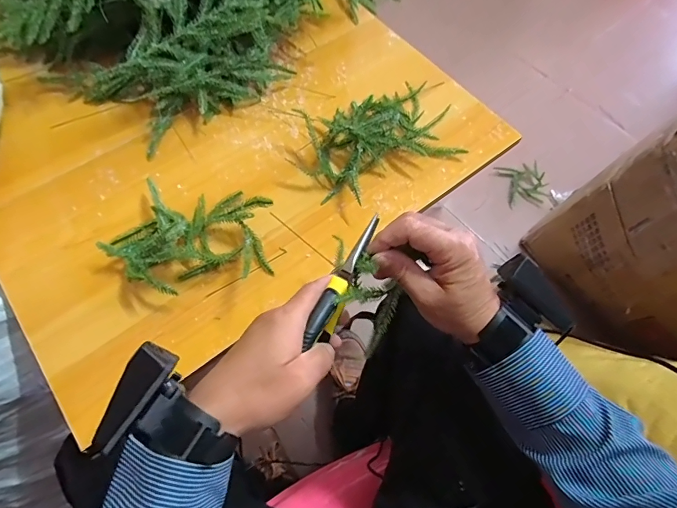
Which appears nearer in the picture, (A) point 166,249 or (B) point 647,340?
(A) point 166,249

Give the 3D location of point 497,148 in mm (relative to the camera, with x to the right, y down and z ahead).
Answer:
(205, -137, 542)

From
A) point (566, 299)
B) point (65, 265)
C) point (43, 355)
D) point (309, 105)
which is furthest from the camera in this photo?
point (566, 299)

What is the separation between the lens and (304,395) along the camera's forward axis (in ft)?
0.951

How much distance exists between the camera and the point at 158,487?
29.3 centimetres

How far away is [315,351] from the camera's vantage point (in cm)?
31.5

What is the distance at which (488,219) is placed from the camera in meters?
1.035

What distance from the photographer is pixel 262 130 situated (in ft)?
1.756

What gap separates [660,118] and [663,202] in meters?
0.868

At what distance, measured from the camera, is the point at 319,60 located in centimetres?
59.2

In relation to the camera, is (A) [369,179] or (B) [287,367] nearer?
(B) [287,367]

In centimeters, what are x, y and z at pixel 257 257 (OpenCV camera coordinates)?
(-8.7, 0.3, 45.2)

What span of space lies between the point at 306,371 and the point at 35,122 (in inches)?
19.69

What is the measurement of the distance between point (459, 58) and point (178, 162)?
5.589ft

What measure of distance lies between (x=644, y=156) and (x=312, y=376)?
2.272ft

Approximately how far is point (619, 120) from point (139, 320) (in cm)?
133.3

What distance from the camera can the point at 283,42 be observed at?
60.6 centimetres

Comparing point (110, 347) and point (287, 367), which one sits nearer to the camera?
point (287, 367)

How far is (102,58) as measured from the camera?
58.5 centimetres

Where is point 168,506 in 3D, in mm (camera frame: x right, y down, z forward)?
(-118, 175, 291)

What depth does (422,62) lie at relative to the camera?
0.597 m

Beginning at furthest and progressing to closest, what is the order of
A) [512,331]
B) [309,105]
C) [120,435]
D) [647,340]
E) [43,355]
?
[647,340] → [309,105] → [43,355] → [512,331] → [120,435]

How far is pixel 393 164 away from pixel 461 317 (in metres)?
0.246
